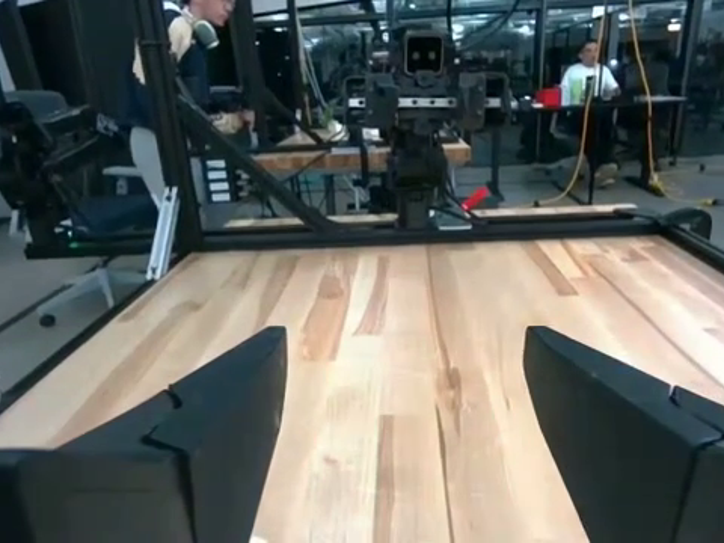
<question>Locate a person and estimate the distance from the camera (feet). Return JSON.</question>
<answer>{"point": [587, 74], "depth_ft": 12.4}</answer>
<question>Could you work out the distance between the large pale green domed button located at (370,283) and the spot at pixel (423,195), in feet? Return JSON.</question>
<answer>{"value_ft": null}</answer>
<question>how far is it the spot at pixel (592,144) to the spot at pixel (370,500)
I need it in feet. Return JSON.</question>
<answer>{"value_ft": 14.1}</answer>
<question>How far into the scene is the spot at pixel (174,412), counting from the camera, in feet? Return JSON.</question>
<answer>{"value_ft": 0.2}</answer>
